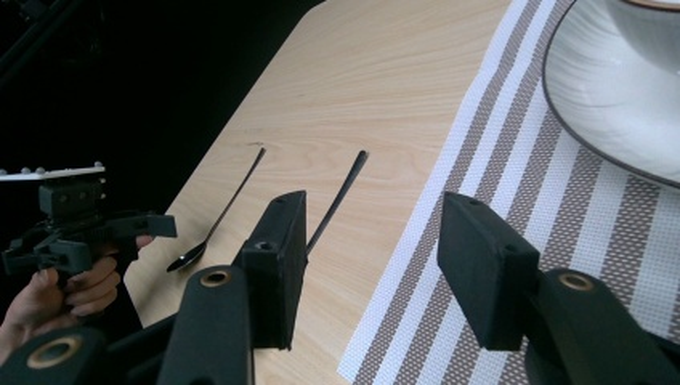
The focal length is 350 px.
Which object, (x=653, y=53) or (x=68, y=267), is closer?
(x=653, y=53)

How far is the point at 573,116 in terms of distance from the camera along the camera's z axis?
6.21 inches

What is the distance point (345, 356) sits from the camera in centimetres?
19.9

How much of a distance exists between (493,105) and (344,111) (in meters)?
0.168

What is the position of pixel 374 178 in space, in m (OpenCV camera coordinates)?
(0.027, -0.010, 0.270)

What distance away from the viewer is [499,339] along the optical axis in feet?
0.244

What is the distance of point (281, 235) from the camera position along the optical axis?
7.7 cm

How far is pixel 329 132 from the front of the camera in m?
0.360

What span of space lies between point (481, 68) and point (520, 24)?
1.64 inches

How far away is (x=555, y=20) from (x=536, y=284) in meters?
0.237

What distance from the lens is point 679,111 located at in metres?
0.148

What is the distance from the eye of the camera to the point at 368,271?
0.732 feet

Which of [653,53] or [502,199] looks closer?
[653,53]

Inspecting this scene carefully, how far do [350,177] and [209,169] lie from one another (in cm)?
34.3

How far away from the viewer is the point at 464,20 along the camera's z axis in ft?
1.013

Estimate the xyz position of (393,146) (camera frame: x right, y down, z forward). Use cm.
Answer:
(4.3, -3.6, 27.6)

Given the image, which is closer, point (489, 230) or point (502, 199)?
point (489, 230)
